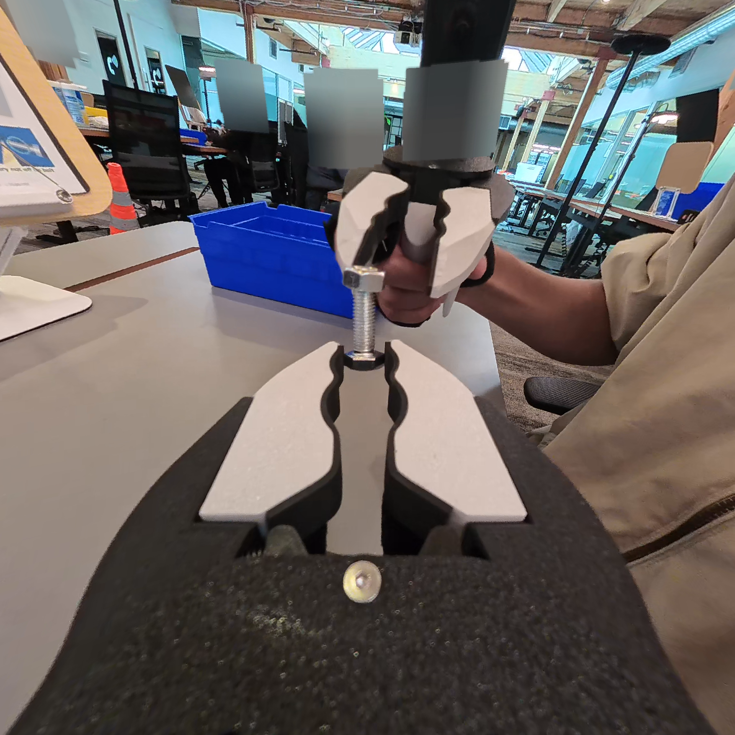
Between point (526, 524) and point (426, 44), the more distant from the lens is point (426, 44).
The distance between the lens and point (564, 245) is 4360 mm.
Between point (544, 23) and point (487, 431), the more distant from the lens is point (544, 23).
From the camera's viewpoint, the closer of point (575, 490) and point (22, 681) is point (575, 490).
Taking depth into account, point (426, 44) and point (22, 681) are 371 mm apart.
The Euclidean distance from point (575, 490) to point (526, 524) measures 15 mm.
